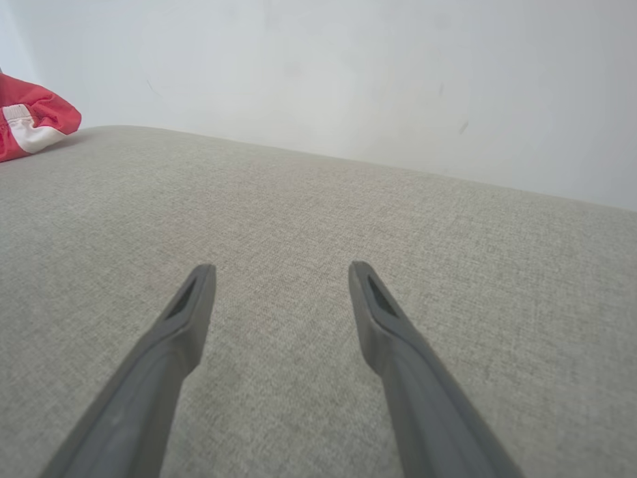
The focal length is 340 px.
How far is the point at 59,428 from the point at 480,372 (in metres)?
0.12

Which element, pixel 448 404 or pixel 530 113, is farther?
pixel 530 113

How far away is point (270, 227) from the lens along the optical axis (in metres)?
0.17

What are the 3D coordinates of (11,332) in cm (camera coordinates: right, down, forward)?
(-11.8, 3.6, 11.6)

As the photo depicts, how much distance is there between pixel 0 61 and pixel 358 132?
1.05m

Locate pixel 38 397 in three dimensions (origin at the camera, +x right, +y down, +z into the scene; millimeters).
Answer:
(-89, 50, 96)

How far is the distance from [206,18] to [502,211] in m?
0.50

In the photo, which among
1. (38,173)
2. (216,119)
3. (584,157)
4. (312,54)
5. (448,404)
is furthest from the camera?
(216,119)

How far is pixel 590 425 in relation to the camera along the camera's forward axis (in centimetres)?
9.0

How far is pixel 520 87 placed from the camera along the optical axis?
13.03 inches

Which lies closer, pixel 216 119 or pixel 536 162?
pixel 536 162

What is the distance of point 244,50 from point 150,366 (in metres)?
0.50

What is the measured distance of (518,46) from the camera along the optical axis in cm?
31.5

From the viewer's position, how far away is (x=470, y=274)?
14.1 centimetres

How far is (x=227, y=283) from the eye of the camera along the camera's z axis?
136 mm

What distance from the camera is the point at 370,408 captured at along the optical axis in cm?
9.4

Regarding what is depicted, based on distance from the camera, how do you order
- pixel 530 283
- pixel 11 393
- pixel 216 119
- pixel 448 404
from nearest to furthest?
pixel 448 404 → pixel 11 393 → pixel 530 283 → pixel 216 119

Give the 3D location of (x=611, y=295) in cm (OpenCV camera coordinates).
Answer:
(11.0, 2.1, 13.1)

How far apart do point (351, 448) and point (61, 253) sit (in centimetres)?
16.0

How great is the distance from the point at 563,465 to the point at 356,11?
1.381 ft

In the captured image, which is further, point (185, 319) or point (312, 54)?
point (312, 54)

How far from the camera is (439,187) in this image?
0.704 feet

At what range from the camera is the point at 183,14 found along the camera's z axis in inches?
19.35
